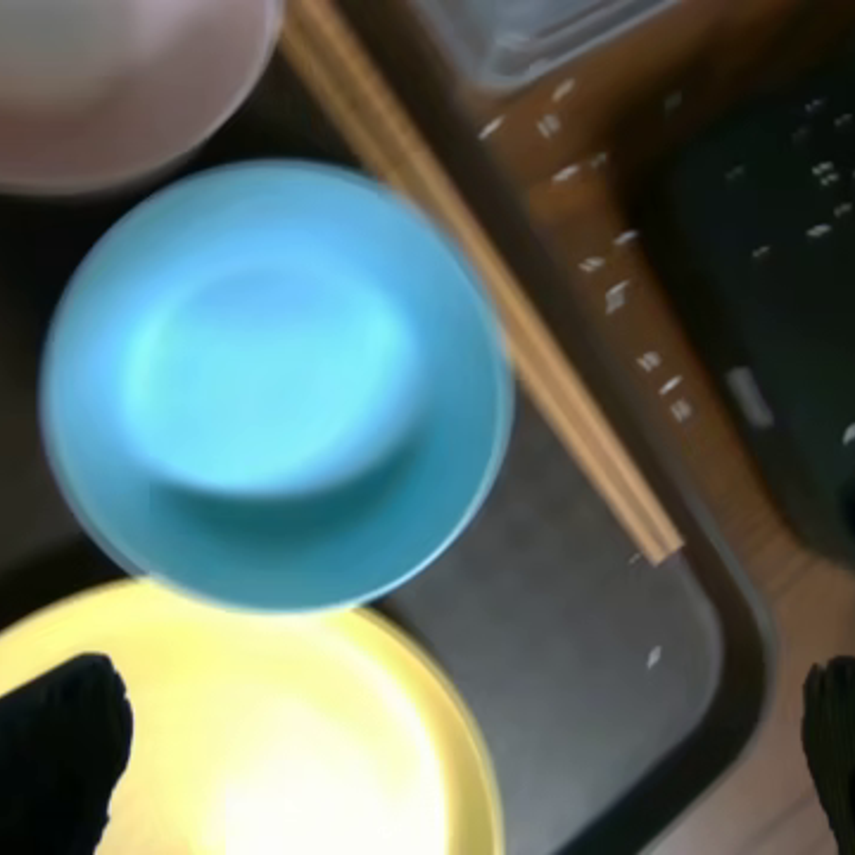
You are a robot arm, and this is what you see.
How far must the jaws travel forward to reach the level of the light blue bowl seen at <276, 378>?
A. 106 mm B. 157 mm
B.
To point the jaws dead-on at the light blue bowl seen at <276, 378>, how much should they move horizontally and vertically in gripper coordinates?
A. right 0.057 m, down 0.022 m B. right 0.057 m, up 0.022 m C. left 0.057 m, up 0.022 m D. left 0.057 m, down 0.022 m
D.
